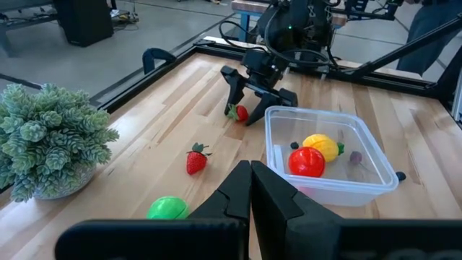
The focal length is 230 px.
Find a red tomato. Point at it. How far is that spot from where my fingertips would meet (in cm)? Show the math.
Where the fingertips would meet: at (254, 173), depth ≈ 11.0 cm
Red tomato: at (307, 162), depth ≈ 34.5 cm
Ahead = object depth − fingertip depth = 34.5 − 11.0 = 23.5 cm
Right of the fingertips ≈ 9.9 cm
Down from the fingertips ≈ 2.5 cm
Distance = √(ahead² + right² + down²) = √(23.5² + 9.9² + 2.5²) = 25.6 cm
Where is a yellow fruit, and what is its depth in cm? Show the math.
Location: (318, 141)
Edge pixels: (309, 135), (337, 155)
Apparent span = √((337 − 309)² + (155 − 135)²) = 34 px
True span ≈ 5.6 cm
Depth = focal length × true span / apparent span = 230 × 5.6 / 34 = 37.9 cm
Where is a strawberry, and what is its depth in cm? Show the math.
Location: (196, 162)
Edge pixels: (189, 174), (203, 145)
Apparent span = √((203 − 189)² + (174 − 145)²) = 32 px
True span ≈ 5.3 cm
Depth = focal length × true span / apparent span = 230 × 5.3 / 32 = 38.1 cm
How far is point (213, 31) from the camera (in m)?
3.75
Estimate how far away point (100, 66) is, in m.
2.63
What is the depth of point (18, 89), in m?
0.26
